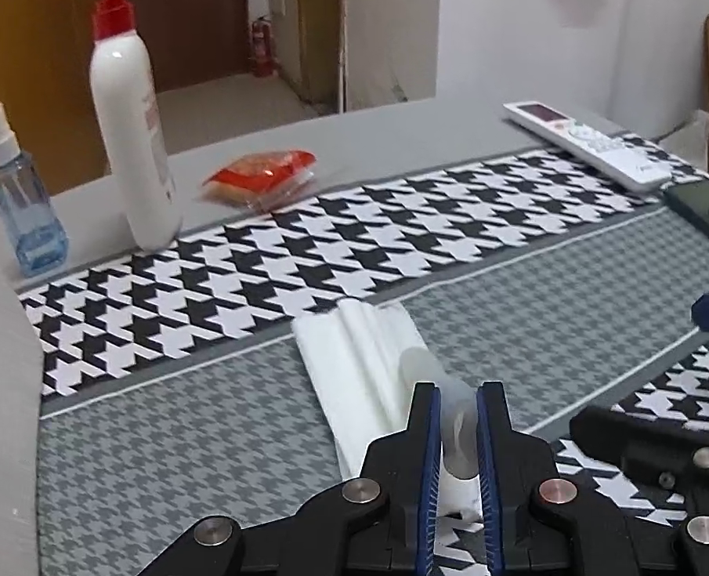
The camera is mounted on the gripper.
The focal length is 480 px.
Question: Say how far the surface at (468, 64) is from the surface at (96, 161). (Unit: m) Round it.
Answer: roughly 1.87 meters

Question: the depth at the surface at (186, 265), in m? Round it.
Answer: 0.31 meters, roughly.

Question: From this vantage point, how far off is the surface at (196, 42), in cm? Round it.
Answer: About 320 centimeters from the camera.

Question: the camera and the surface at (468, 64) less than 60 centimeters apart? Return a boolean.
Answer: False

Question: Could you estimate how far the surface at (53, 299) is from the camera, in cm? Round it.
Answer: Looks like 29 centimeters.

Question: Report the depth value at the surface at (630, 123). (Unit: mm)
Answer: I'd estimate 1639 millimeters.

